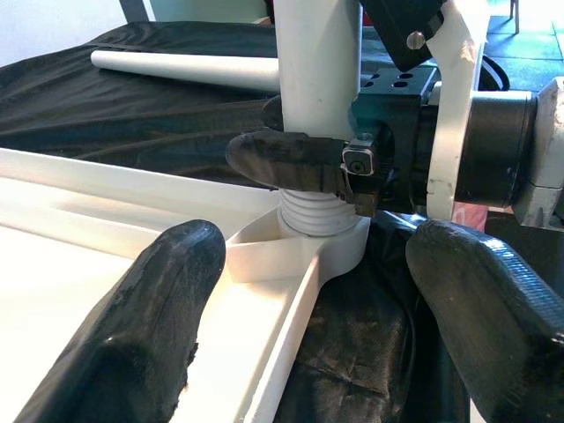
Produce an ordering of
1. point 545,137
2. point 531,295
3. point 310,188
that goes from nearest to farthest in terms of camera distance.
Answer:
point 531,295 < point 545,137 < point 310,188

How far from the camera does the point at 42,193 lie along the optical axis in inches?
10.86

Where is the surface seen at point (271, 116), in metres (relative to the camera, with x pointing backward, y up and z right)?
(-0.187, 0.049, -0.007)

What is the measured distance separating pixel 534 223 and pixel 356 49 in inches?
3.95

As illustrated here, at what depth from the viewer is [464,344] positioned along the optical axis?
0.076 m

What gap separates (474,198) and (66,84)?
22.14 inches

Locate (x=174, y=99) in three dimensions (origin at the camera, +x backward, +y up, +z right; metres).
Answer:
(-0.415, 0.131, -0.131)

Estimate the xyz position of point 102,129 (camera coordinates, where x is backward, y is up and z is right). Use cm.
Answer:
(-37.6, 8.7, -19.6)

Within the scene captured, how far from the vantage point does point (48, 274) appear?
21.5 cm

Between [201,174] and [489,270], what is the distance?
0.849ft

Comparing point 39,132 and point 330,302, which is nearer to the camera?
point 330,302

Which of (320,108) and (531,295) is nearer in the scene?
(531,295)

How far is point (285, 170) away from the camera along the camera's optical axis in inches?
6.43

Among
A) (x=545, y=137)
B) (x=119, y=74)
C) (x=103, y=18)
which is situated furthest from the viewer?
(x=103, y=18)

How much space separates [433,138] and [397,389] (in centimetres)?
11.5

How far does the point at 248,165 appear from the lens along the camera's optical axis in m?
0.174

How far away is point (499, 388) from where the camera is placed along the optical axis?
66 millimetres

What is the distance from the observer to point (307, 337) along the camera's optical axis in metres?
0.180

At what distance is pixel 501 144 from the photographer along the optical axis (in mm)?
132

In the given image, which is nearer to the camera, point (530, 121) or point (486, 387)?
point (486, 387)

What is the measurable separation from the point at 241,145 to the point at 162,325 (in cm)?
11.9

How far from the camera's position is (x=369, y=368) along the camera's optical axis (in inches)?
6.67

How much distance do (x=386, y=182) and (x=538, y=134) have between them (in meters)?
0.056
